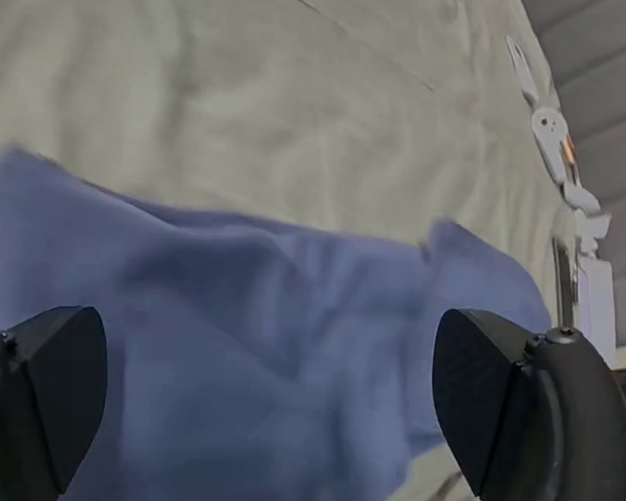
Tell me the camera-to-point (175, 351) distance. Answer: ~187 mm
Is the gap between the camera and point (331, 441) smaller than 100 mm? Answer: no
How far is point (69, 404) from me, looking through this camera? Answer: ~91 mm
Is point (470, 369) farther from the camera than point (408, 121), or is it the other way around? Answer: point (408, 121)
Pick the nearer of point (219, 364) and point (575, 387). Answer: point (575, 387)
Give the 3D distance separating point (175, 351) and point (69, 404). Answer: ~96 mm
